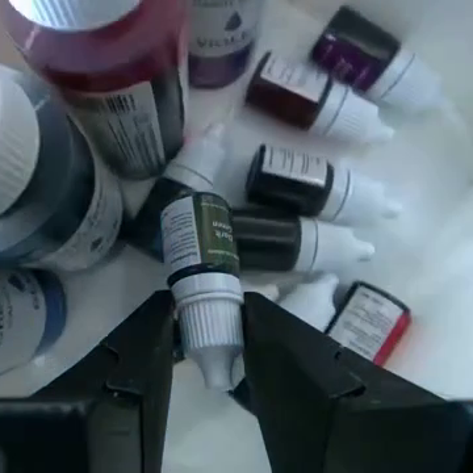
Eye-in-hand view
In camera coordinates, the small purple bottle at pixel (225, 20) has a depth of 0.11 meters.
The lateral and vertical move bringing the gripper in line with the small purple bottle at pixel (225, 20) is 0.00 meters right and 0.07 meters up.
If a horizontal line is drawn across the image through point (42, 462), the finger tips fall above it.
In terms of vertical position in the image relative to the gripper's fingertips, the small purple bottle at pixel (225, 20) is further up.
